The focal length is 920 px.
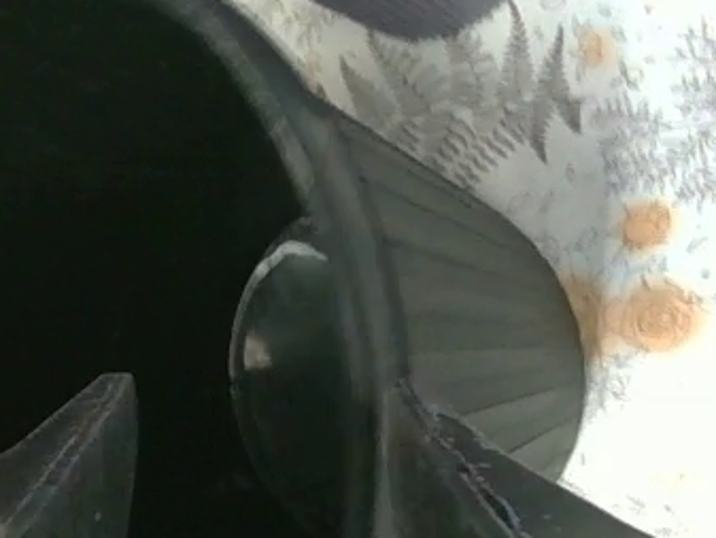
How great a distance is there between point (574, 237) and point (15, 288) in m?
0.239

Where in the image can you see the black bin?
(464, 279)

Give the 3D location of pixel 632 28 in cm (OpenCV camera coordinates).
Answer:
(11.6, -10.3, 40.9)

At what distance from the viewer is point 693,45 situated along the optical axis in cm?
39.8

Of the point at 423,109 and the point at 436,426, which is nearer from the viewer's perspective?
the point at 436,426

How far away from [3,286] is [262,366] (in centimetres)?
15.0

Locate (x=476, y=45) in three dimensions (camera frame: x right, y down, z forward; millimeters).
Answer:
(54, -105, 440)

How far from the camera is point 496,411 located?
256 millimetres

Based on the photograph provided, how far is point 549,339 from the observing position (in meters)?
0.347

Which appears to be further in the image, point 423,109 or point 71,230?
point 423,109

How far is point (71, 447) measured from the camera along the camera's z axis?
0.345 feet

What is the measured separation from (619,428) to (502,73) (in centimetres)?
16.7

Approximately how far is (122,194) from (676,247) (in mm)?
230

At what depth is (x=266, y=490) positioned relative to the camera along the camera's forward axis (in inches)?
17.74

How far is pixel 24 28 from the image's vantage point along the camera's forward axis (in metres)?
0.248

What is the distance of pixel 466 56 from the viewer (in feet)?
1.452

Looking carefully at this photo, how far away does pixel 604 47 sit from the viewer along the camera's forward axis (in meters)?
0.413

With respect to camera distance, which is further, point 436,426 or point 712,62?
point 712,62
